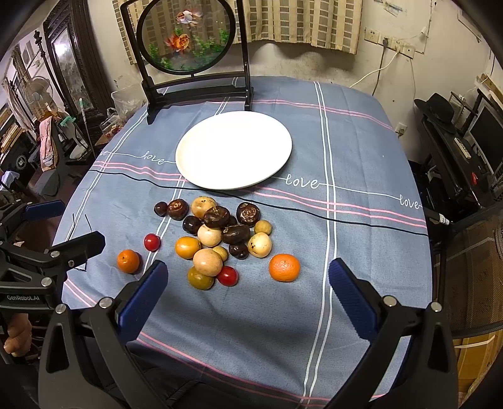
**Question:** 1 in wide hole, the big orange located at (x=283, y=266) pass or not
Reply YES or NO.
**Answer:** NO

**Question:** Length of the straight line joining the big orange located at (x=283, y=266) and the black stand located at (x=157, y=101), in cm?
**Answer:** 66.3 cm

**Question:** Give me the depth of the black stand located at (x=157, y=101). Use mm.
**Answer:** 561 mm

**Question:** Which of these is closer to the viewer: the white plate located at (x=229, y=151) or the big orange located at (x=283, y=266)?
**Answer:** The big orange

